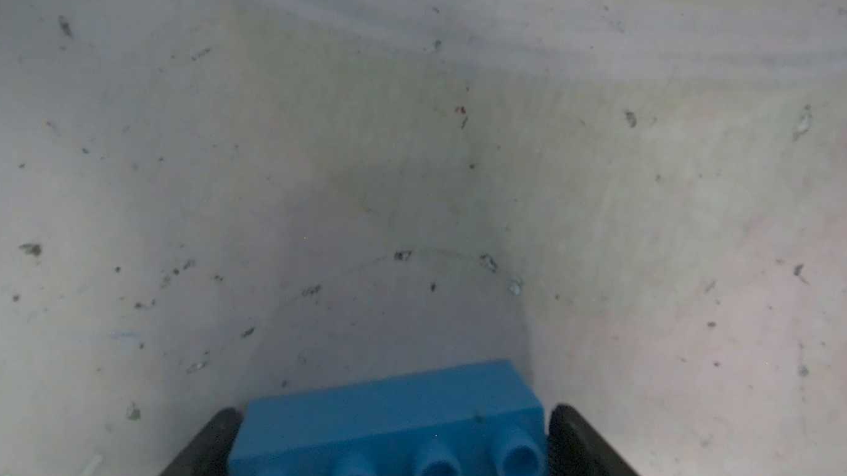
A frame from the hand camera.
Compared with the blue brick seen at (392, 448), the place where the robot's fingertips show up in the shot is higher.
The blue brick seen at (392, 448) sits 1.4 cm from the gripper's fingertips.
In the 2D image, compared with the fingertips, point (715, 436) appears lower.
